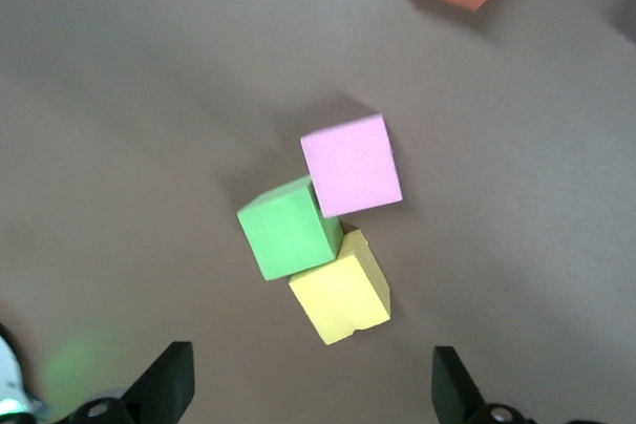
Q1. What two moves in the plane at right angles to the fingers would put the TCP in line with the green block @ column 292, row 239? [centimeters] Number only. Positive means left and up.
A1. [2.6, 2.8]

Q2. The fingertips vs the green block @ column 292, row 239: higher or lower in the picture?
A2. lower

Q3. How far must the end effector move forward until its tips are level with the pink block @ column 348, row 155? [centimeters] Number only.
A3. 13.1

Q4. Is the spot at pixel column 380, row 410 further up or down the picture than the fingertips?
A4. down

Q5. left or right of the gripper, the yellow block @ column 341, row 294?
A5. right

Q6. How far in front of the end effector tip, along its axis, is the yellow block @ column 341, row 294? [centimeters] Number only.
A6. 15.1

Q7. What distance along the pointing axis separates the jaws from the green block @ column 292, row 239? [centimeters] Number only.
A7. 15.0

